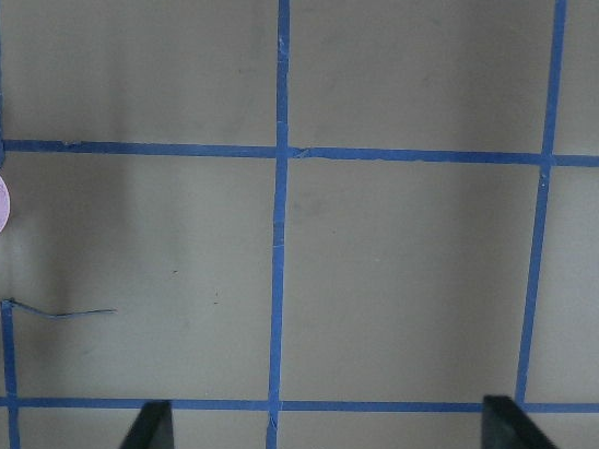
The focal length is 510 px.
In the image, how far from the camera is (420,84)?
1.462 ft

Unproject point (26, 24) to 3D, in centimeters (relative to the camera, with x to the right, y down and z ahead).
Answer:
(-22.9, -16.8, 42.1)

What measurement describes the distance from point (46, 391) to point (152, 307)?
131 millimetres

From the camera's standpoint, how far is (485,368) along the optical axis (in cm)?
48.9

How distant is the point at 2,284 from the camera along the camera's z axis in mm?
453

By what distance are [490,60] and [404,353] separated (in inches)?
10.81

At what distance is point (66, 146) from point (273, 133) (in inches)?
7.12

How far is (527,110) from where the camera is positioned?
1.490 ft

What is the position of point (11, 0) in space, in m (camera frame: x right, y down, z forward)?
(-0.240, -0.187, 0.417)

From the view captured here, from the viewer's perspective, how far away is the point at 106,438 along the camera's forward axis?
0.480m

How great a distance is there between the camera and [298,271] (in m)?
0.465

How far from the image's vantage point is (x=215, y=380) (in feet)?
1.564

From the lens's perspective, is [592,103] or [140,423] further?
[592,103]

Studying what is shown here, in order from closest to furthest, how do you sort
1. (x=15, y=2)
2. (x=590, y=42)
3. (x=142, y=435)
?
(x=142, y=435) → (x=15, y=2) → (x=590, y=42)

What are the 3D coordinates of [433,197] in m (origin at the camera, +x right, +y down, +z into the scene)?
(0.120, -0.025, 0.461)

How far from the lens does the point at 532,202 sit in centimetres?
46.7

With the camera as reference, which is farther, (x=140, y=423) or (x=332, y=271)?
(x=332, y=271)

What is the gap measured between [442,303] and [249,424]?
0.216m

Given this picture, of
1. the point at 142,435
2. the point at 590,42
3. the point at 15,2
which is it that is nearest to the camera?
the point at 142,435

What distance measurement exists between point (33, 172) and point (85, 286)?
11.1 centimetres

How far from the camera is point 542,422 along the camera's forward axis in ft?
1.643

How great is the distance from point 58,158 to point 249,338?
234 mm

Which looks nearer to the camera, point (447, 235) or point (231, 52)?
point (231, 52)
